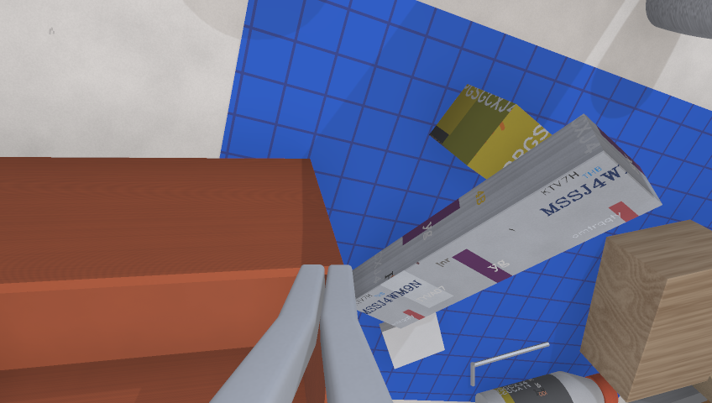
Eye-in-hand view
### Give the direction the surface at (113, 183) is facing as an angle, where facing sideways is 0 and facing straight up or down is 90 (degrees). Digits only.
0

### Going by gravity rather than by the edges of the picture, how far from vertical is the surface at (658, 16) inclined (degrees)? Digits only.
8

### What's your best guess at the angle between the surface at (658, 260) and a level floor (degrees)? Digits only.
90

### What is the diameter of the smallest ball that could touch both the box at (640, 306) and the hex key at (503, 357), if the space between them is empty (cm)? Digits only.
3.8

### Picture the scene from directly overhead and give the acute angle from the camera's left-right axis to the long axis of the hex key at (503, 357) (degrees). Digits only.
8

